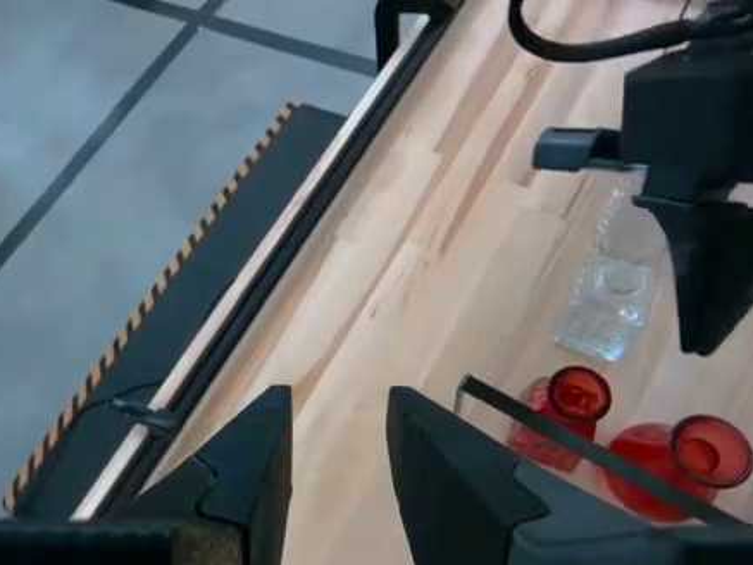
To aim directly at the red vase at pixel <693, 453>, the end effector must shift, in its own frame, down.
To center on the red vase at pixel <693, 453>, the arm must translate right.
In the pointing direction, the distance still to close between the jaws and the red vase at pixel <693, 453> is 18.4 centimetres.
